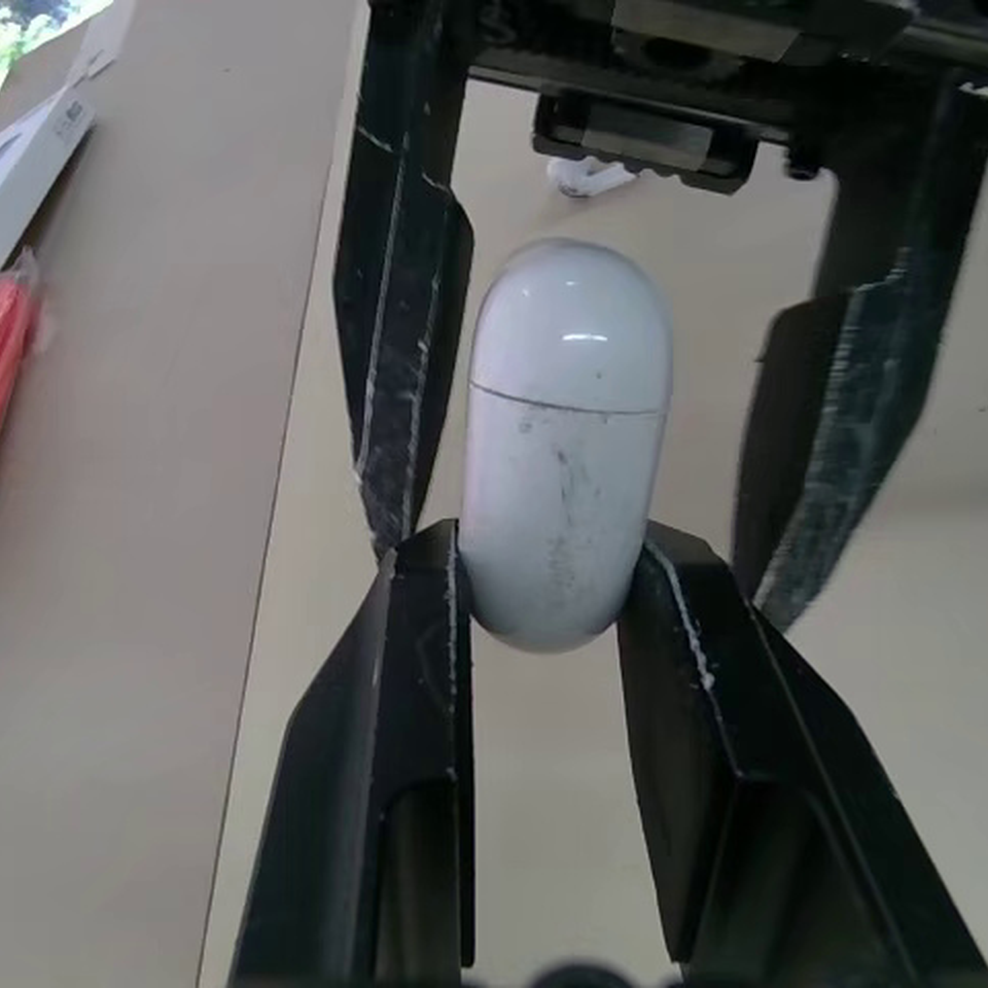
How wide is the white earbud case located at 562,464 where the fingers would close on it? 1.9cm.
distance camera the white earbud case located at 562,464 7.8cm.
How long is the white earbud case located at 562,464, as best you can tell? 4.2cm.
